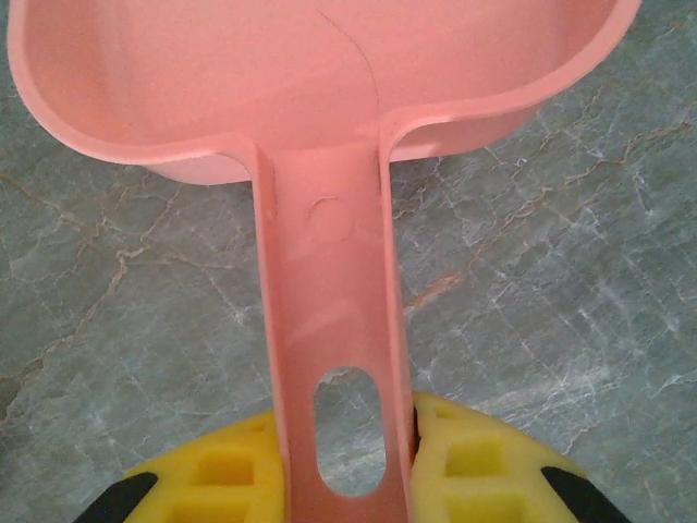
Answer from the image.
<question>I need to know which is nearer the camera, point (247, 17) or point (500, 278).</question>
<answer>point (247, 17)</answer>
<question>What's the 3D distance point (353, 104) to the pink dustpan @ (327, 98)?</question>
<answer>approximately 0.7 centimeters</answer>
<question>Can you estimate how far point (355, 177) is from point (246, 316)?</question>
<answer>approximately 10.6 centimeters</answer>
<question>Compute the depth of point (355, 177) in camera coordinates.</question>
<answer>approximately 8.4 centimeters</answer>
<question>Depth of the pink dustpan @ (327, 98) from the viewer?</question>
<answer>approximately 11.5 centimeters</answer>
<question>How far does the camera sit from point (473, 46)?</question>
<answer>approximately 11.2 centimeters</answer>
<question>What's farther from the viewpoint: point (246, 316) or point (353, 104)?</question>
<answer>point (246, 316)</answer>
